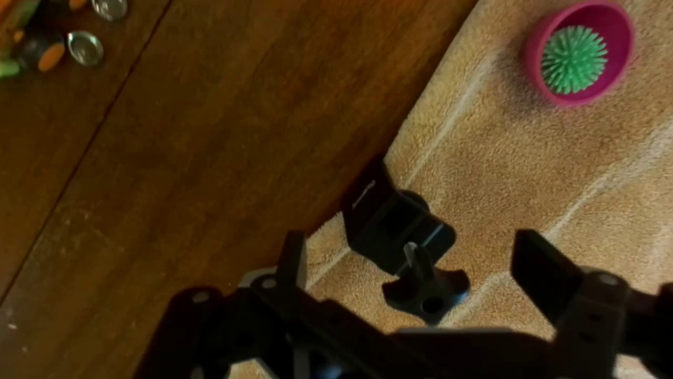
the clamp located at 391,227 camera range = 232 millimetres
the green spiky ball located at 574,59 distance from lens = 221 millimetres
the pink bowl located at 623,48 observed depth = 223 millimetres
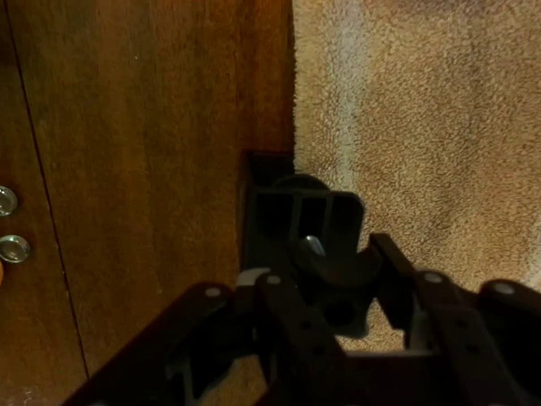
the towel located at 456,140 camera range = 245 millimetres
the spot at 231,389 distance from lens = 322 millimetres
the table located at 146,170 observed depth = 242 millimetres
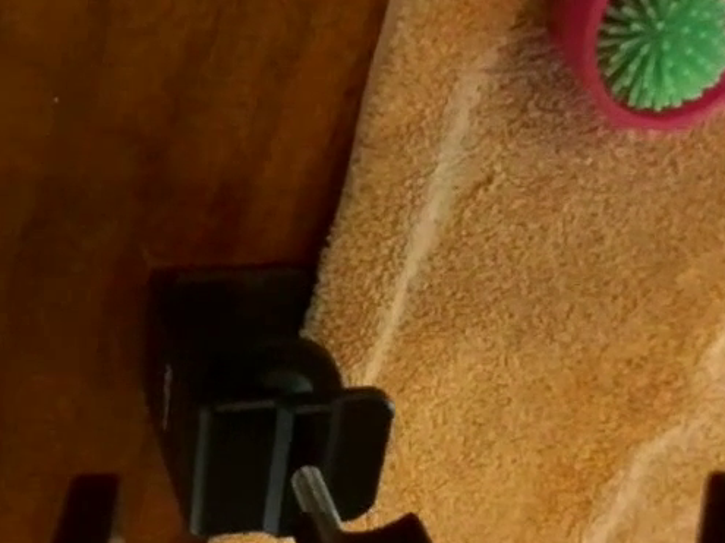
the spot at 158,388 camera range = 306 millimetres
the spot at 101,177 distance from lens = 298 millimetres
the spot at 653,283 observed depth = 387 millimetres
